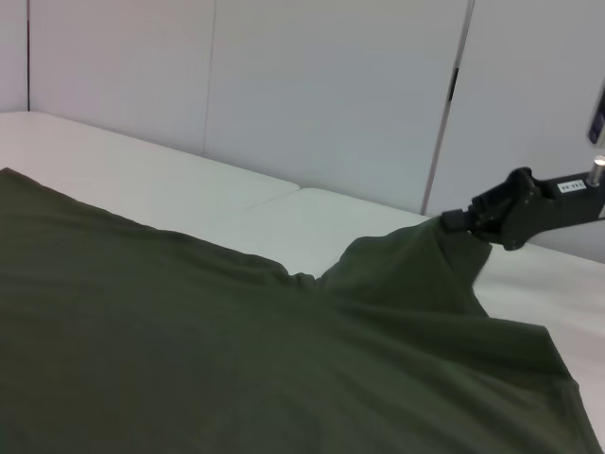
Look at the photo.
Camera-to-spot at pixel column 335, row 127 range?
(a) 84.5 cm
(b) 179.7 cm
a
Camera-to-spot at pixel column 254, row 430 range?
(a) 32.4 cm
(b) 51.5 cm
a
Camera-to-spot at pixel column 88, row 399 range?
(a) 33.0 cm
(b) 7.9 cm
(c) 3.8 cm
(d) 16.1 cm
a
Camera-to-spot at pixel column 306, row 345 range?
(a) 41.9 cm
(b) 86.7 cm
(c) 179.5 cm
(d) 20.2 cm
a
